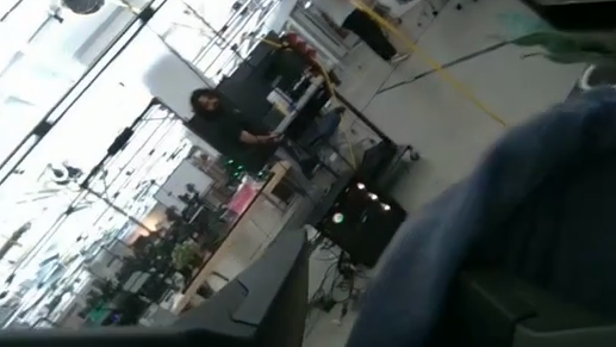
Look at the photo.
Input: What is the depth value of the surface at (x=243, y=155)? Measure in m.
Output: The distance between the lens and the surface at (x=243, y=155) is 2.96 m.
Input: Given the surface at (x=372, y=163) and the surface at (x=23, y=308), return the one closer to the camera.
Output: Measured from the camera, the closer of the surface at (x=372, y=163) and the surface at (x=23, y=308) is the surface at (x=372, y=163).
Input: Do you think the surface at (x=249, y=12) or the surface at (x=520, y=104) is closer to the camera?
Output: Measured from the camera, the closer of the surface at (x=249, y=12) and the surface at (x=520, y=104) is the surface at (x=520, y=104).
Input: Find the depth of the surface at (x=67, y=33). Measure in m.
Output: The surface at (x=67, y=33) appears at a camera distance of 3.25 m.
Input: Give me the range from the camera to the surface at (x=281, y=225). Measure in m.
Output: The camera sees the surface at (x=281, y=225) at a depth of 2.94 m.
